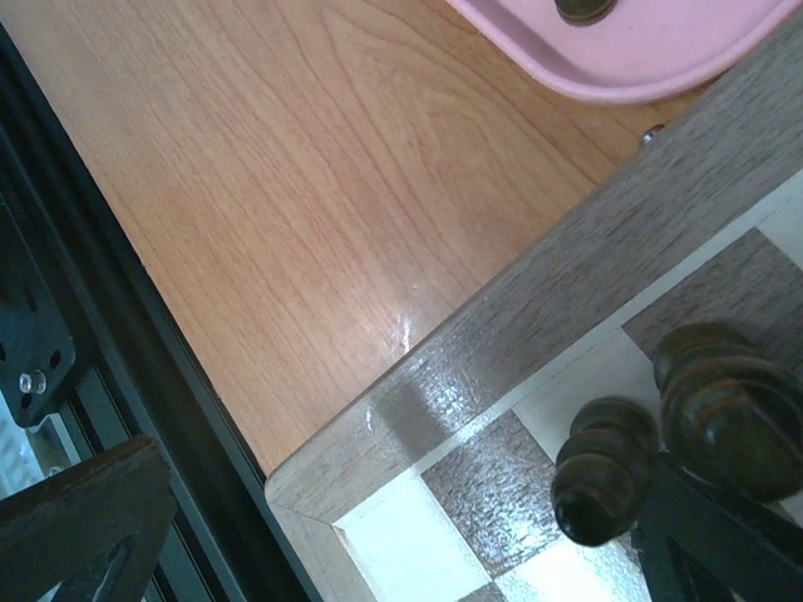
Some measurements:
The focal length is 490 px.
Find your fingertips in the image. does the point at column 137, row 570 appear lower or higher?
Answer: Lower.
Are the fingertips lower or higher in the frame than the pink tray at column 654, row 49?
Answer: Lower.
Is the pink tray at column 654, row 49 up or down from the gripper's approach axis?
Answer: Up.
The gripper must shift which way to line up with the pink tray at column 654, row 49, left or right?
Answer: Right.
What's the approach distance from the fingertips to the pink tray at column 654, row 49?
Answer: About 63 millimeters.
